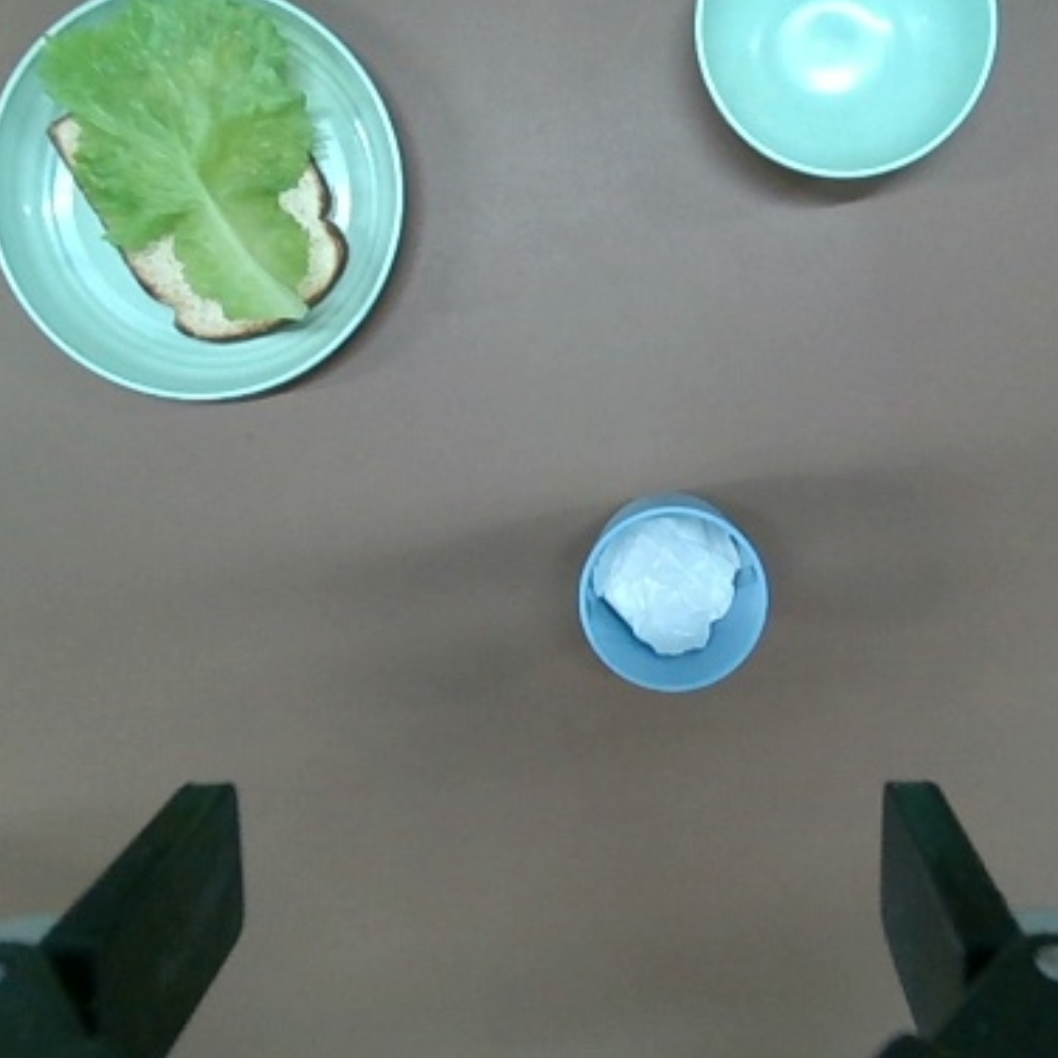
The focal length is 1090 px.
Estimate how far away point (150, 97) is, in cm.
50.4
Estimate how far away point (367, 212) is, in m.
0.534
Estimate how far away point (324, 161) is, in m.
0.534
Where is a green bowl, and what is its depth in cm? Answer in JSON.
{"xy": [845, 18], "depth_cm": 52.5}
